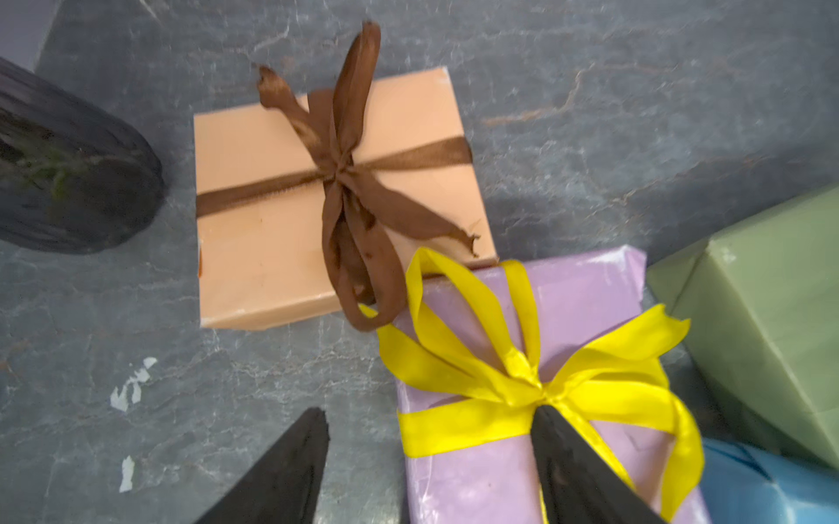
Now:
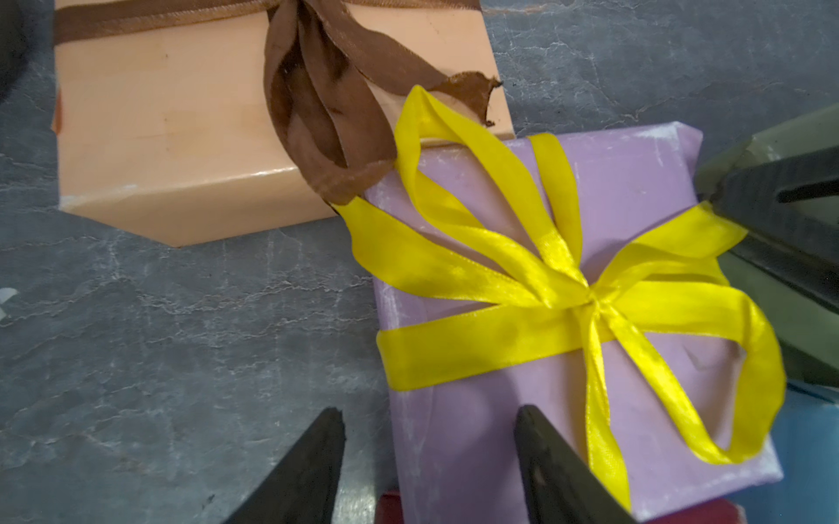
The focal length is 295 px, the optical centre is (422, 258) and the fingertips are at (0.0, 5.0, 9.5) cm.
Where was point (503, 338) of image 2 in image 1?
[482, 421]
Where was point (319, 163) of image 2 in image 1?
[356, 295]
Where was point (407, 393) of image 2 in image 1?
[415, 459]
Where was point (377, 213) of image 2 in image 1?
[395, 331]
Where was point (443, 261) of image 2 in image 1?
[437, 368]
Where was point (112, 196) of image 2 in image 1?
[229, 316]
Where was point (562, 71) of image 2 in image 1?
[555, 166]
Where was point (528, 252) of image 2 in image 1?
[493, 365]
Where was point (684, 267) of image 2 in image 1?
[625, 368]
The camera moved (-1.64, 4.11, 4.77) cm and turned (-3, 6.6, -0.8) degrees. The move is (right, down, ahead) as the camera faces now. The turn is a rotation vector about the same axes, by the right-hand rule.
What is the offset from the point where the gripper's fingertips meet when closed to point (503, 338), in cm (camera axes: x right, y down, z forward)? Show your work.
Same point in image 1: (482, 421)
Lens distortion: small, but non-square pixels can throw off triangulation
Depth ≈ 9.5 cm
Right of the camera ≈ 2.6 cm
Down from the camera ≈ 2.4 cm
Offset = (right, down, depth) - fingertips = (2.6, 2.4, 9.5) - (0.0, 5.0, 9.5) = (2.6, -2.6, 0.0) cm
Between the fingers? no
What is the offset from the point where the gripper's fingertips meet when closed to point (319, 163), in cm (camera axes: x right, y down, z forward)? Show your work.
Same point in image 1: (356, 295)
Lens distortion: small
With the camera's turn undone = (356, 295) rotated by (3, -6.6, 0.8) degrees = (319, 279)
Shift in y = 279 - 163 = 116 px
Pixels from centre = 279 - 258 = 21 px
Depth = (focal length * move down - pixels from centre * move ahead) / shift = (295 * 4.11 - 21 * 4.77) / 116 = (1212.45 - 100.17) / 116 = 1112.28 / 116 = 9.6 cm
Right of the camera ≈ -3.4 cm
Down from the camera ≈ -2.9 cm
Offset = (right, down, depth) - fingertips = (-3.4, -2.9, 9.6) - (0.0, 5.0, 9.5) = (-3.4, -7.9, 0.1) cm
Between the fingers? no
